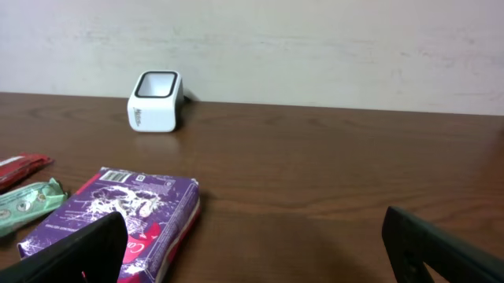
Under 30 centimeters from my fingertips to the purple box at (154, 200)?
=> yes
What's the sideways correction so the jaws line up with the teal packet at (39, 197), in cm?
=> 25 centimeters left, roughly.
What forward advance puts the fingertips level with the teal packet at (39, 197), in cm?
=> Around 17 centimeters to go.
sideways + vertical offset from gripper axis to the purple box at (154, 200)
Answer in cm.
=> You'd move 10 centimeters left and 9 centimeters down.
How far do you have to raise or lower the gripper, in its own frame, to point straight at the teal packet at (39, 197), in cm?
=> Shift 11 centimeters down.
